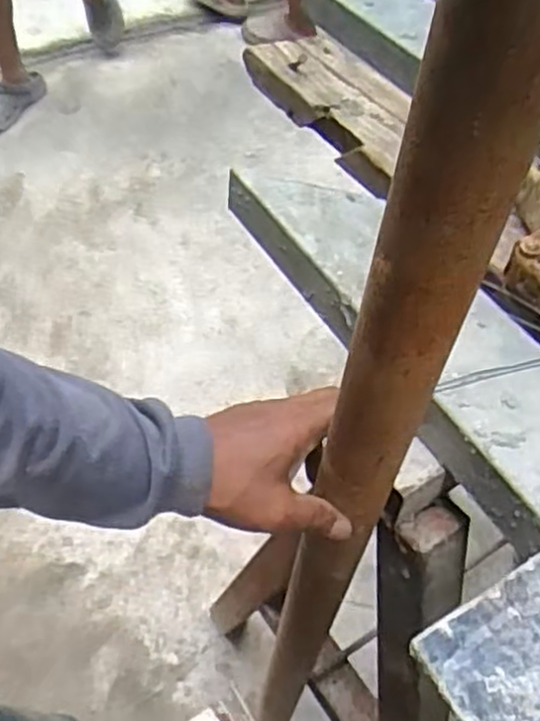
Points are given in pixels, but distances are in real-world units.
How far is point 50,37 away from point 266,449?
2.291 metres

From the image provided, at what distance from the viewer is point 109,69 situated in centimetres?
224.5

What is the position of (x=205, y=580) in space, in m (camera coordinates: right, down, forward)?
(-0.114, 0.387, 1.345)

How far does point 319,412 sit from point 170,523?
0.983 meters

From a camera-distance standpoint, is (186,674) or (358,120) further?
(186,674)

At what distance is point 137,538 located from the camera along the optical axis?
136.7 centimetres

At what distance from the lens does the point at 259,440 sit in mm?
453

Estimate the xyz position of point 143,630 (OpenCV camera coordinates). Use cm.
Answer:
(-21.3, 45.0, 128.2)

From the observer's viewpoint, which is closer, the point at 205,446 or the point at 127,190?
the point at 205,446

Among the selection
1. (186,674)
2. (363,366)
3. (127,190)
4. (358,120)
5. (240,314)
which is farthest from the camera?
(127,190)

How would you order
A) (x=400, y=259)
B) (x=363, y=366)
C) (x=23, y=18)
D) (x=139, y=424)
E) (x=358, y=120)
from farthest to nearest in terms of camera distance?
(x=23, y=18), (x=358, y=120), (x=139, y=424), (x=363, y=366), (x=400, y=259)

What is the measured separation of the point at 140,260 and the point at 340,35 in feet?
3.304

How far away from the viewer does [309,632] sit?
2.266 feet

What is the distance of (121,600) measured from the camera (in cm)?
131.0

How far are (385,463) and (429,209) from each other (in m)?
0.195

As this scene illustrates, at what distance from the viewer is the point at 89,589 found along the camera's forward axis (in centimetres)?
132.1

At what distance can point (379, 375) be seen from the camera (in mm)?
359

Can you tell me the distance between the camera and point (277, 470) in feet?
1.482

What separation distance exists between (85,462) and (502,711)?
9.58 inches

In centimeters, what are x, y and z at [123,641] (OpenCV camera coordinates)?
(-24.5, 46.5, 127.4)

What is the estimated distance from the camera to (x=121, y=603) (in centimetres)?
130.7

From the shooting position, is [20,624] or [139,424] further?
[20,624]

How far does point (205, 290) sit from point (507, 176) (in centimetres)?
148.9
